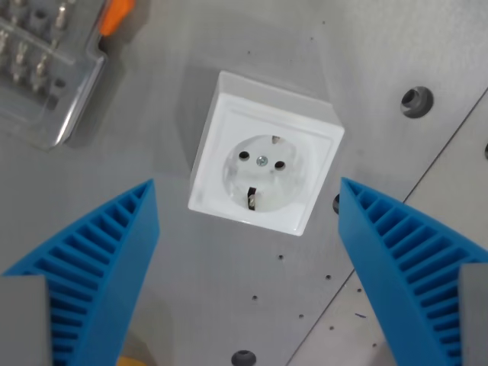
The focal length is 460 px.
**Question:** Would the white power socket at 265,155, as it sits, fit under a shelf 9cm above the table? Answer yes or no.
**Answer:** yes

